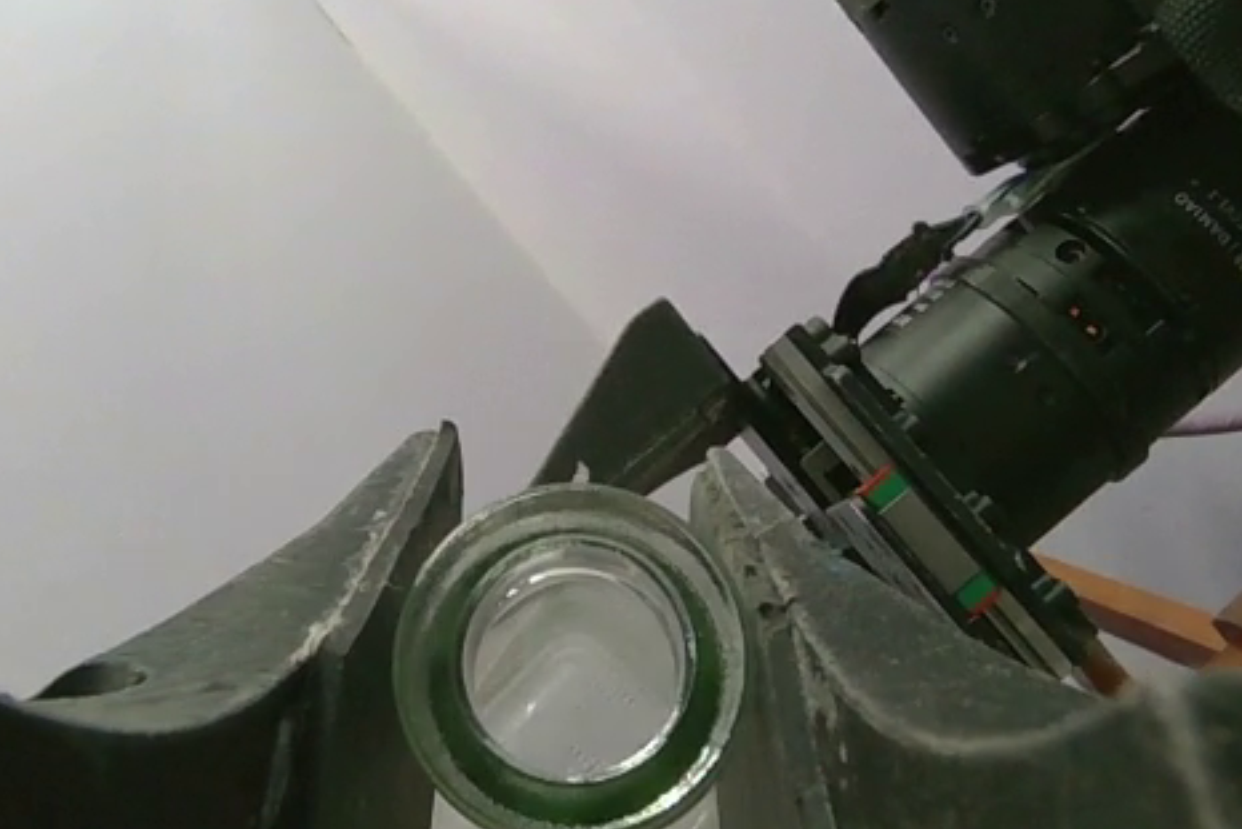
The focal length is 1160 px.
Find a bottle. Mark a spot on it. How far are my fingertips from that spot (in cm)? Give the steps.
Where the fingertips would meet: pixel (573, 473), depth ~ 14.9 cm
Bottle: pixel (569, 646), depth ~ 10.5 cm
Ahead = object depth - fingertip depth = 10.5 - 14.9 = -4.4 cm
Right of the fingertips ~ 0.0 cm
Down from the fingertips ~ 1.0 cm
Distance = sqrt(ahead**2 + right**2 + down**2) = sqrt((-4.4)**2 + 0.0**2 + 1.0**2) = 4.5 cm
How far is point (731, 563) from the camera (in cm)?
11.0
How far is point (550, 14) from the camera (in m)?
0.76
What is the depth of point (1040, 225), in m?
0.24
